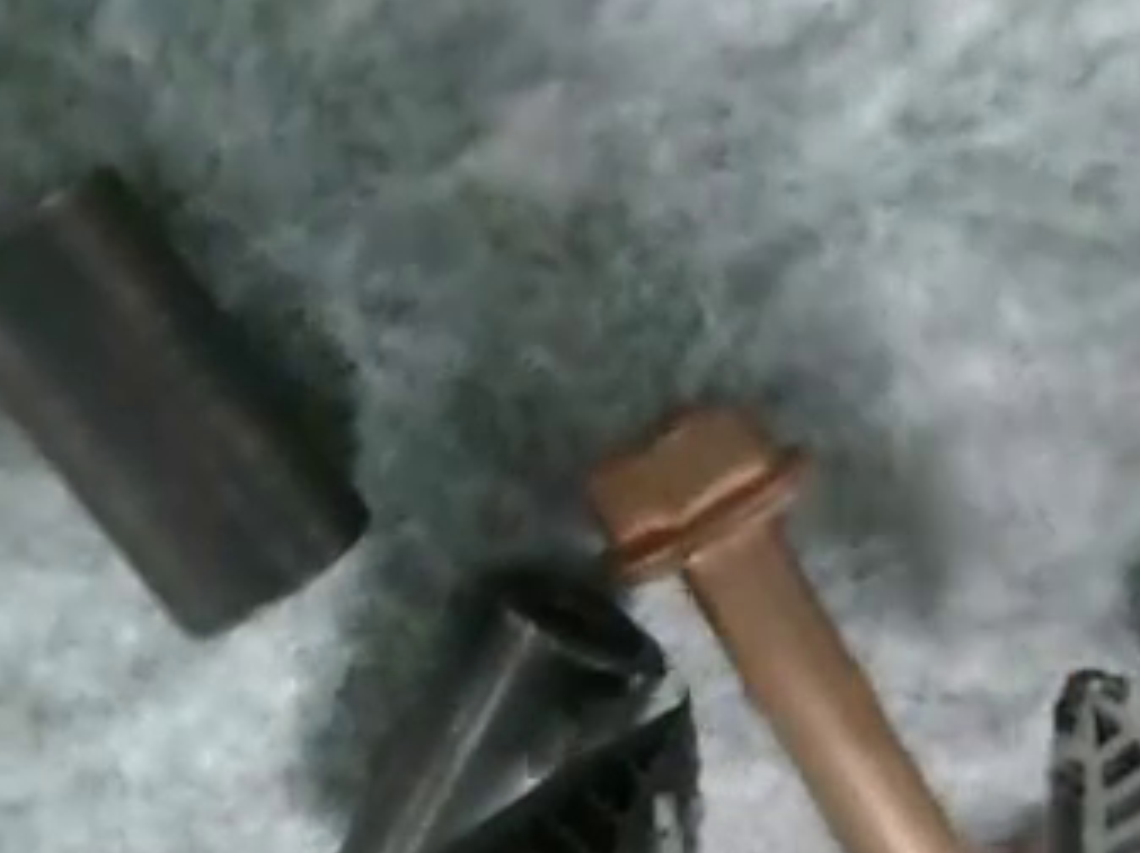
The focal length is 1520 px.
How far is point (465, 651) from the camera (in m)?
0.124
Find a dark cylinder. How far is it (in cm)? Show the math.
Position in the image: (72, 313)
Endpoints: (8, 227), (288, 591)
Size in pixels = √((288 − 8)² + (591 − 227)²) = 459 px
Physical size ≈ 3.2 cm
Depth = focal length × physical size / size in pixels = 1520 × 3.2 / 459 = 10.6 cm
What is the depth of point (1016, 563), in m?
0.137
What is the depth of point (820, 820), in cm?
14.2
